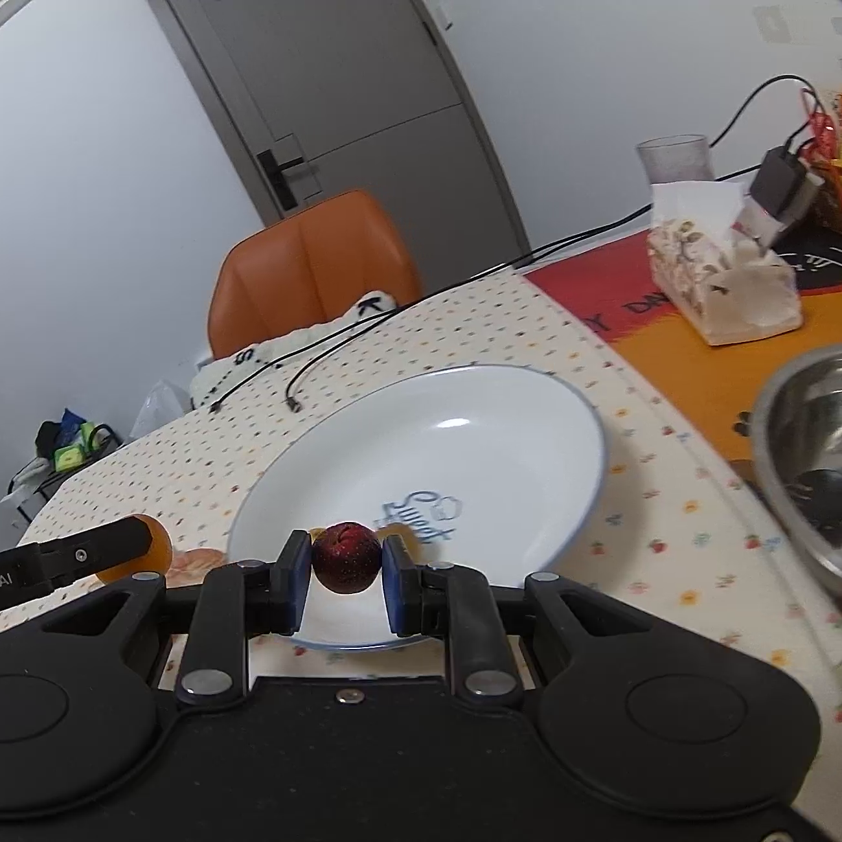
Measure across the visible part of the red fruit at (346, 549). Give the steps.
True size ≈ 2.0 cm
Endpoints: (346, 523), (346, 593)
Size in the image = 593 - 523 = 70 px
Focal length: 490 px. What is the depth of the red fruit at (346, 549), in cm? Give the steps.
Distance from the camera = focal length * true size / size in the image = 490 * 2.0 / 70 = 14.0 cm
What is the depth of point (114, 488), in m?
0.529
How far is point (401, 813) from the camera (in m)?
0.036
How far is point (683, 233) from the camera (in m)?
0.281
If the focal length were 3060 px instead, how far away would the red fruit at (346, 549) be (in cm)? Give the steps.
Distance from the camera = focal length * true size / size in the image = 3060 * 2.0 / 70 = 87.4 cm
